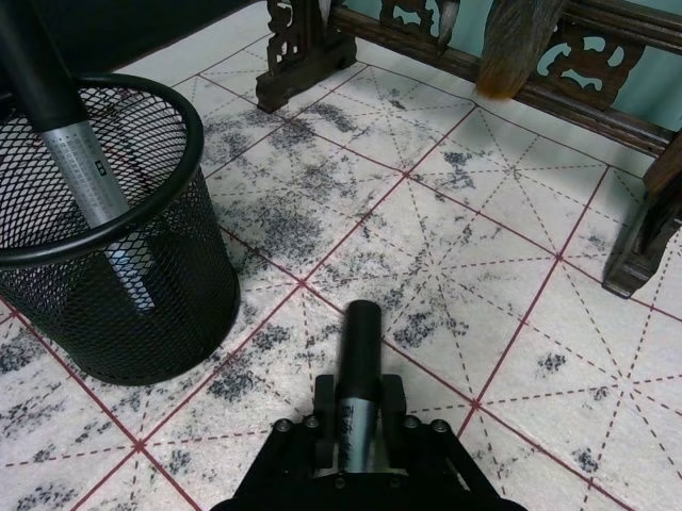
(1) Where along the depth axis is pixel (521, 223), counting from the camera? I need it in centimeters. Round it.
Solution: Maybe 24 centimeters.
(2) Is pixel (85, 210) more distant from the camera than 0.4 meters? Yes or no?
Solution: no
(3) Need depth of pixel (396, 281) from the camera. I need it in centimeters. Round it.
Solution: Looks like 22 centimeters.
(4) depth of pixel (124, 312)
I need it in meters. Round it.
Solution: The depth is 0.14 meters.
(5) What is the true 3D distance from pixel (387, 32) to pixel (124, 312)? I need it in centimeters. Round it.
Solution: Roughly 22 centimeters.
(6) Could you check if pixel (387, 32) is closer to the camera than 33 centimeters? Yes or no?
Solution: yes
